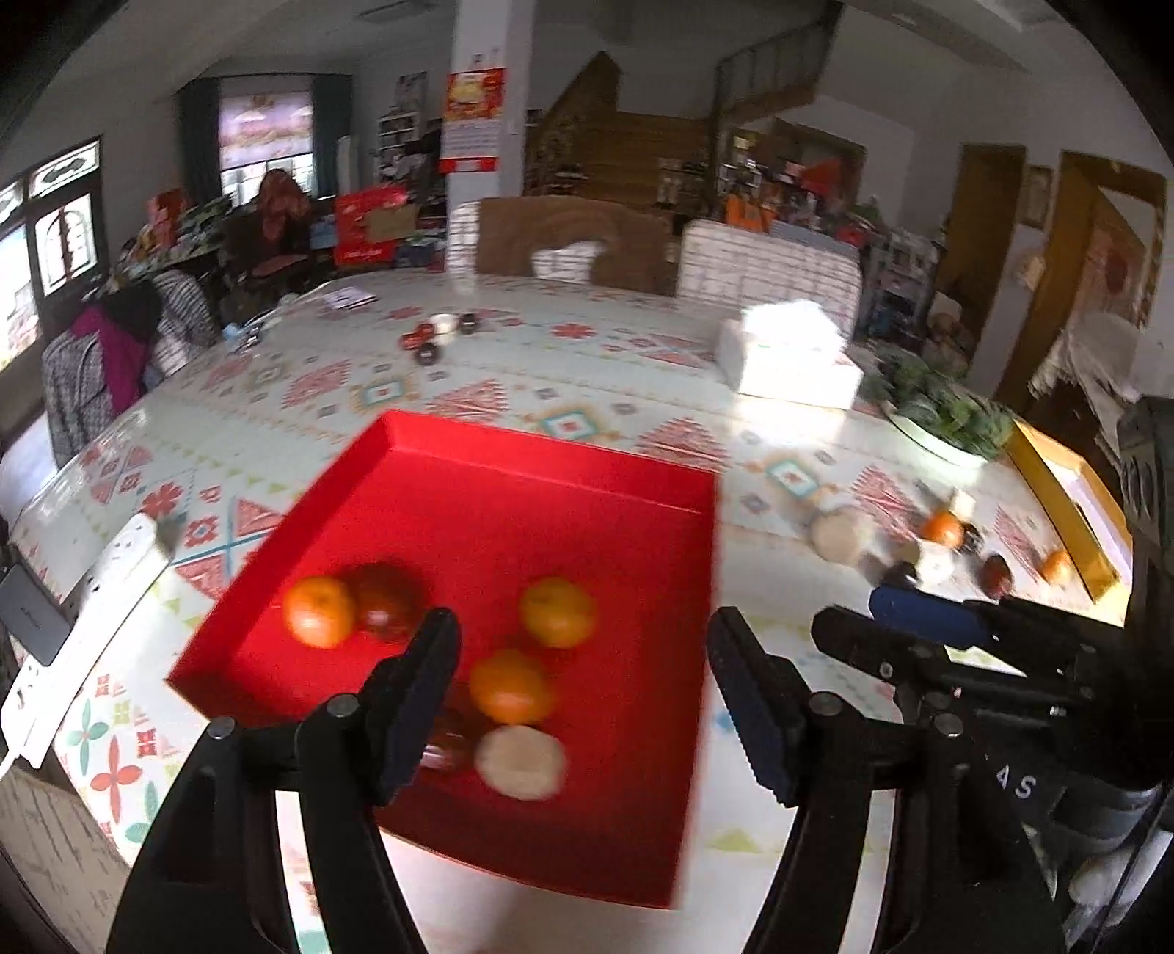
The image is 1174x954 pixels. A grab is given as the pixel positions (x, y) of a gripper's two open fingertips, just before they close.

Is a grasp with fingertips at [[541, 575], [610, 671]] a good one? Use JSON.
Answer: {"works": true}

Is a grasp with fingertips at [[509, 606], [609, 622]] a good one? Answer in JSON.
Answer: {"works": true}

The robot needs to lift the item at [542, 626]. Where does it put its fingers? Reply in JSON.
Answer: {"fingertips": [[500, 625], [613, 630]]}

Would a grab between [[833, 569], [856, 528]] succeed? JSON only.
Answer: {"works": true}

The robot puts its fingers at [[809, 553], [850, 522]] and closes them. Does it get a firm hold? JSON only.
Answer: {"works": true}

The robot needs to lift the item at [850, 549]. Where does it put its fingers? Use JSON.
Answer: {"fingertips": [[802, 517], [868, 572]]}

